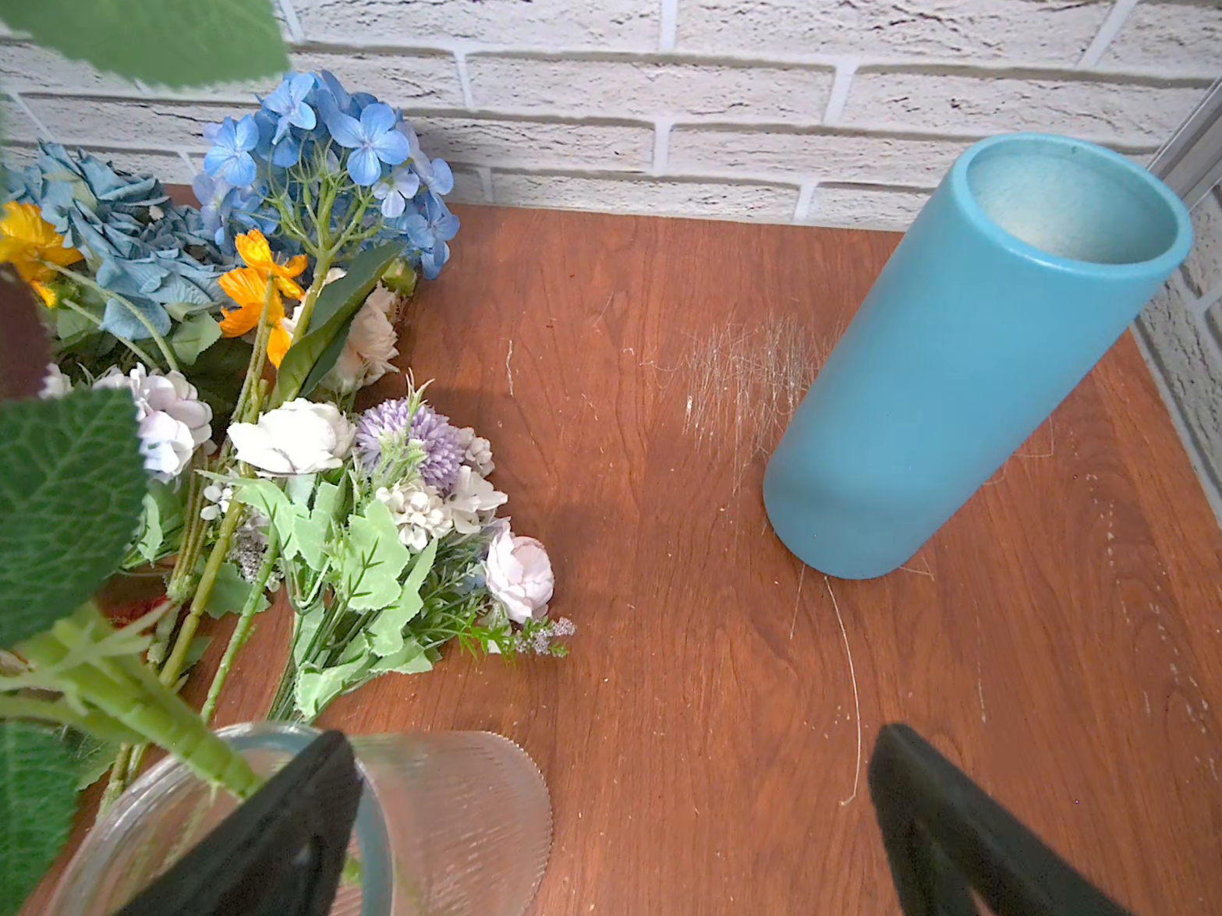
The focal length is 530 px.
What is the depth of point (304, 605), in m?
0.283
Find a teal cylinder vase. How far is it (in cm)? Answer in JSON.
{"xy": [971, 357], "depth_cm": 18.2}
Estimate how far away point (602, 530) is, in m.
0.351
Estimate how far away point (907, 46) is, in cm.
39.7
